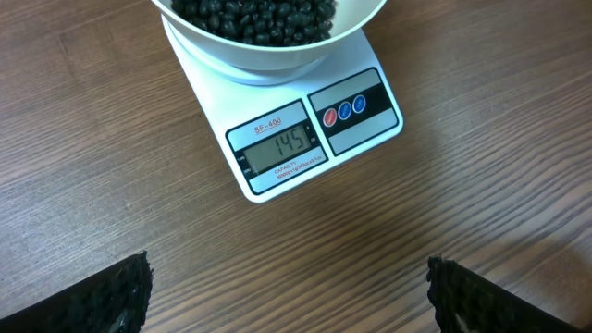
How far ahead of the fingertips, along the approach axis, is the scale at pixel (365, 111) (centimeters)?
17.9 cm or so.
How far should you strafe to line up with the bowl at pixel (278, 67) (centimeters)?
That's 1.1 cm to the left.
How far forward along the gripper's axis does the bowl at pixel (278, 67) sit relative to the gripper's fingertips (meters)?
About 0.128 m along the axis.
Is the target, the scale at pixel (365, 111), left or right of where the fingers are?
Looks like right.
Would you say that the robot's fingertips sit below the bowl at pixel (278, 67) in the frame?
Yes.
